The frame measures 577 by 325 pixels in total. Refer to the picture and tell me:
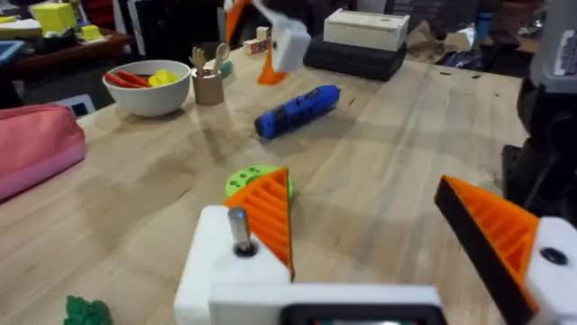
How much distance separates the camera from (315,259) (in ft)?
1.159

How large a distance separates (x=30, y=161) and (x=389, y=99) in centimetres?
63.1

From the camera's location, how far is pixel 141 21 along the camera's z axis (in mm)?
2181

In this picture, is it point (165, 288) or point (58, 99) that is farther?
point (58, 99)

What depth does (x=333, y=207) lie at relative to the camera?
1.384ft

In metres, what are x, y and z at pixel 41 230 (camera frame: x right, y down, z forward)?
(-0.286, 0.076, 0.383)

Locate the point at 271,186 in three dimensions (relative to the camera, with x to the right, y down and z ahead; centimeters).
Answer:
(-0.8, 1.1, 17.6)

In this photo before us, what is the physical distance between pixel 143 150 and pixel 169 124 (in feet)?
0.300

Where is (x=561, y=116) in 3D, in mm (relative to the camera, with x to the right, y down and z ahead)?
(287, -51, 343)

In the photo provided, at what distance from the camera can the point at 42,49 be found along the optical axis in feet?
4.132

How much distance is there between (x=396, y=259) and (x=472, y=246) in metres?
0.202

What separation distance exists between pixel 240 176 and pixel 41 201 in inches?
10.16

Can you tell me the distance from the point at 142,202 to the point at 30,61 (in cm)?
117.3

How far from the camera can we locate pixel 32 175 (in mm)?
439

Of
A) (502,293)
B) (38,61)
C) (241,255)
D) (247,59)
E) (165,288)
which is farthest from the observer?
(38,61)

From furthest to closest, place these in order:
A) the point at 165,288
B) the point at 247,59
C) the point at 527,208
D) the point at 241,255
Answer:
1. the point at 247,59
2. the point at 527,208
3. the point at 165,288
4. the point at 241,255

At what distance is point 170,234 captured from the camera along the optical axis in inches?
15.01

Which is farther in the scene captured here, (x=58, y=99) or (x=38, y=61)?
(x=58, y=99)

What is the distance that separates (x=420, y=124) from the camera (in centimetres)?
61.1

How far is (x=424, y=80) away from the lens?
0.791m

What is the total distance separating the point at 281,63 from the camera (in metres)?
0.432

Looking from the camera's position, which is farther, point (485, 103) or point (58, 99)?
point (58, 99)

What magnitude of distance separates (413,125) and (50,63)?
4.444 ft
